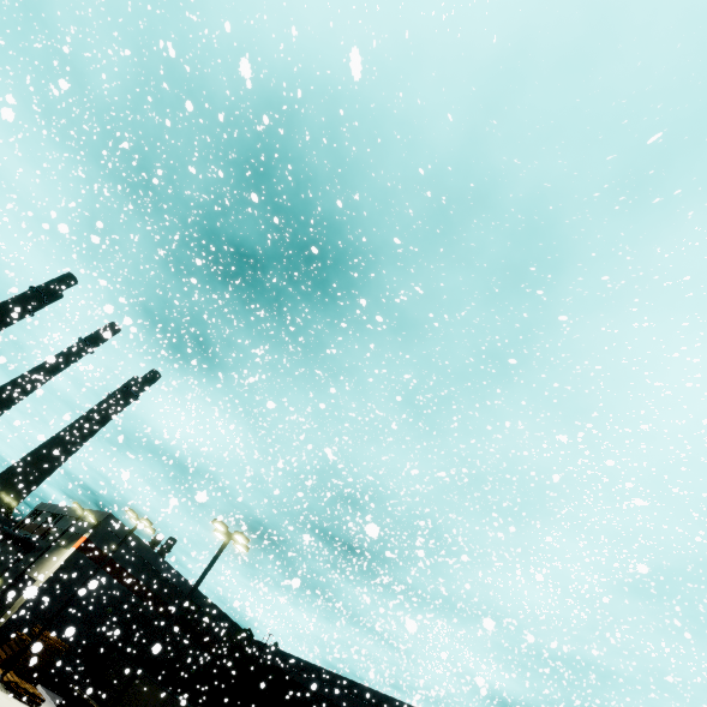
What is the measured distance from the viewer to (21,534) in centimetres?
3749

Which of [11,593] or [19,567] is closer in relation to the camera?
[11,593]

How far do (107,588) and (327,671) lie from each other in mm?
21190

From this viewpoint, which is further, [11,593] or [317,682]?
[317,682]

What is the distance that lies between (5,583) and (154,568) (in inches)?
484

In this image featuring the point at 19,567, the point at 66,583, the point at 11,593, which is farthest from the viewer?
the point at 19,567

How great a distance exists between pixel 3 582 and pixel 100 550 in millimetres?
10140

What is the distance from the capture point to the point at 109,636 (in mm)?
31660

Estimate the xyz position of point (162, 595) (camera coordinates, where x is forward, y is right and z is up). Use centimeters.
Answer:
(3551, -1832, -2336)

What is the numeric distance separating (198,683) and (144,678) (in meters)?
4.90

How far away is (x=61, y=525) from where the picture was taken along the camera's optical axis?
3765 centimetres

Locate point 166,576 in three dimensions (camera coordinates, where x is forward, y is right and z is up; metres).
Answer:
(35.89, -18.13, -21.70)

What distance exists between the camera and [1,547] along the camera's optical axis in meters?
41.2

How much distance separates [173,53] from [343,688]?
1715 inches

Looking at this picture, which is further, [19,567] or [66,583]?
[19,567]

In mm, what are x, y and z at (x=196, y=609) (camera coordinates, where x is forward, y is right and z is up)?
(37539, -15958, -26001)

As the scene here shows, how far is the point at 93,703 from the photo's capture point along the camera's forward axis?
69.1 ft

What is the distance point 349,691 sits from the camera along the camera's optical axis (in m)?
32.3

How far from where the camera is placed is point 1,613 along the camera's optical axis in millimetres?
29172

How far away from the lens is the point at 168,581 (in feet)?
119

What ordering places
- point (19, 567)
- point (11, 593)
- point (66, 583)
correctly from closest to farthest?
point (11, 593) < point (66, 583) < point (19, 567)

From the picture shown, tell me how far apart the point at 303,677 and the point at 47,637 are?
74.7 ft

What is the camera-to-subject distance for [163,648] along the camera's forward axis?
34.6 meters
